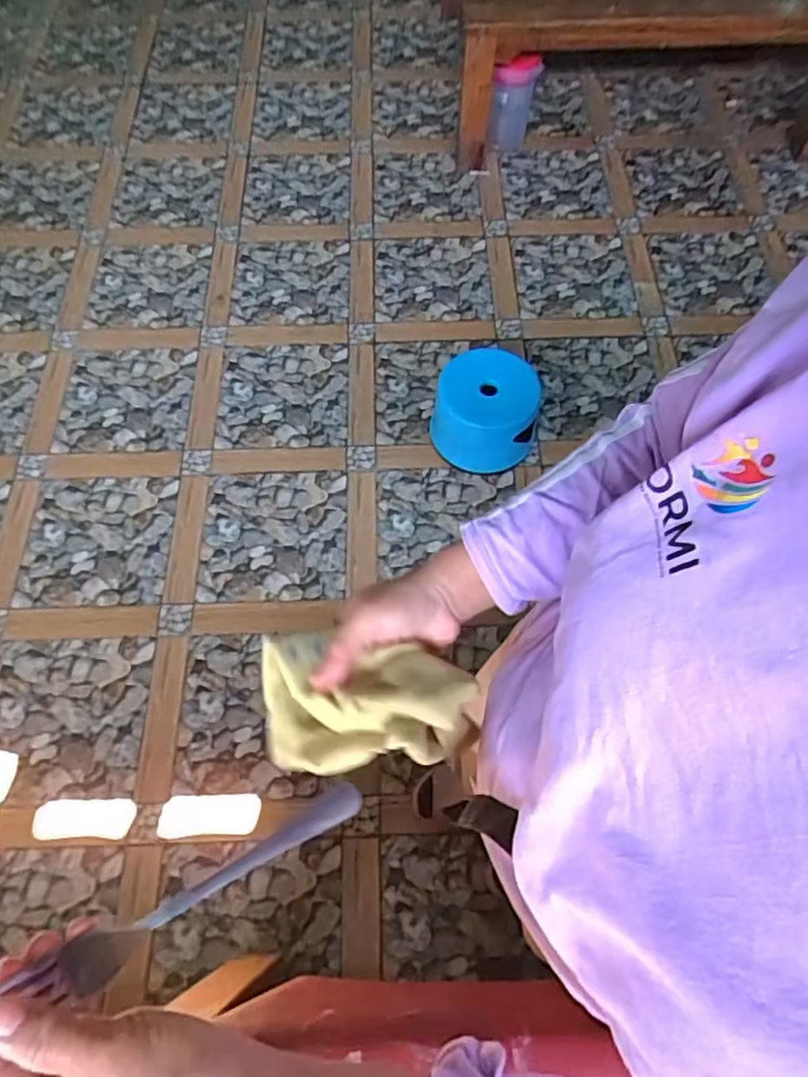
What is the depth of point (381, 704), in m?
0.36
